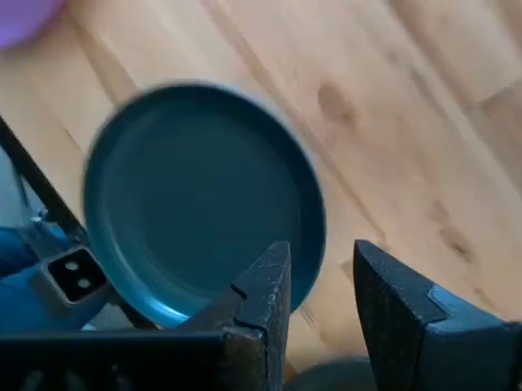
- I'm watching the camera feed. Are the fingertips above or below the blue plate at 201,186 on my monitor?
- Below.
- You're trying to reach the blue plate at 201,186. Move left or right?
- Left.
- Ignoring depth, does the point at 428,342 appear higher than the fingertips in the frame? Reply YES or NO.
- NO.
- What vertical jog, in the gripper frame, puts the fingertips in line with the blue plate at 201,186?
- Down: 3.5cm.
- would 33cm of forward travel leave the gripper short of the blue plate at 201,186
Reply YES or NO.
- NO.
